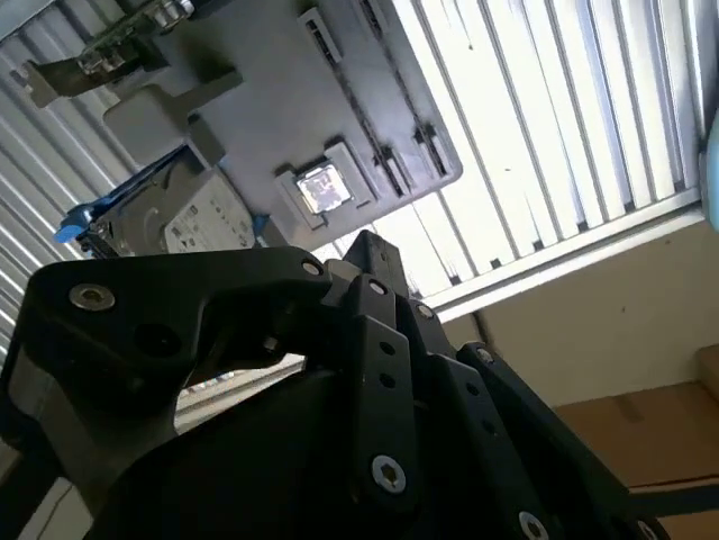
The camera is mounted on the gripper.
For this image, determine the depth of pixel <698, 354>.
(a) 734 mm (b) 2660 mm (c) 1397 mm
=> (c) 1397 mm
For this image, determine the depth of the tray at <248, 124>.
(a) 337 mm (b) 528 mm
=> (a) 337 mm
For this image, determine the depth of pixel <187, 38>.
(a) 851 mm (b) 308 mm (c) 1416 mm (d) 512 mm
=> (b) 308 mm
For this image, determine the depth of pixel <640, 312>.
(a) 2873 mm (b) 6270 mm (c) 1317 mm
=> (c) 1317 mm
